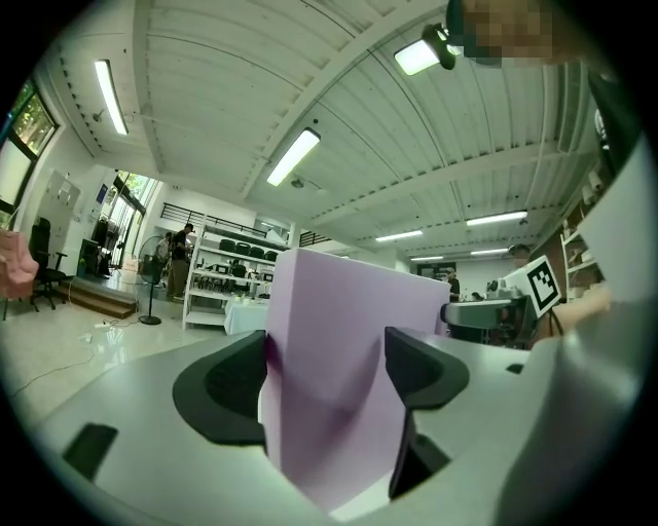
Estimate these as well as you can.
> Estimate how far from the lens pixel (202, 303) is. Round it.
Approx. 3.0m.
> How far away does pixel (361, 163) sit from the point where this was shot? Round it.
Approx. 2.1m.
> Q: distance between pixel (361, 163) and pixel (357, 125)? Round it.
Approx. 0.6m.
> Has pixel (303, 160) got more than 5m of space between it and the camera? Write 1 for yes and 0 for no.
0
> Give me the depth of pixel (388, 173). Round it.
Approx. 2.2m.
